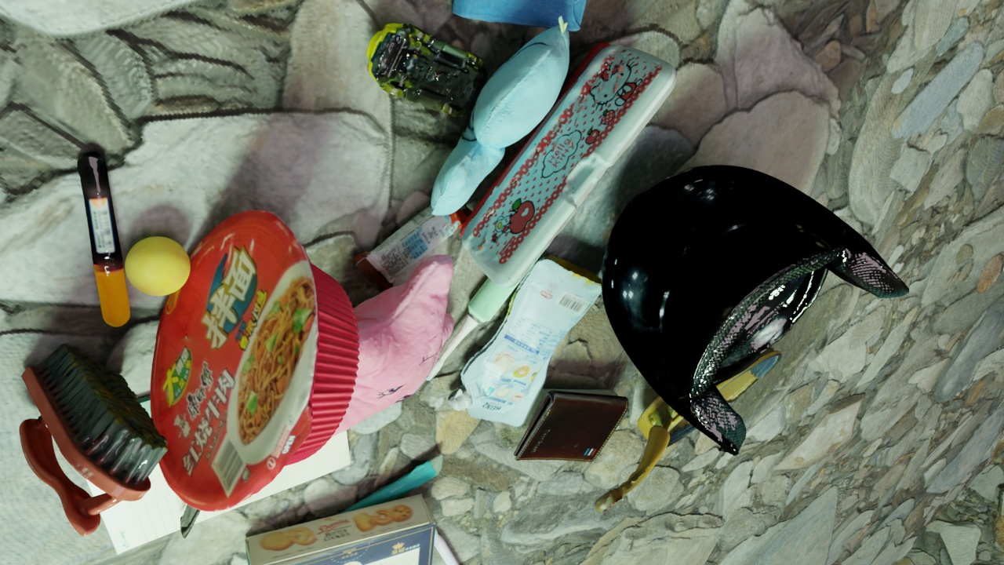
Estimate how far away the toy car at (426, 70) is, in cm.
52.0
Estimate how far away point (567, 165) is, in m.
0.534
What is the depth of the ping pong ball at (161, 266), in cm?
48.7
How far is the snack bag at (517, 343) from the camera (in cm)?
72.9
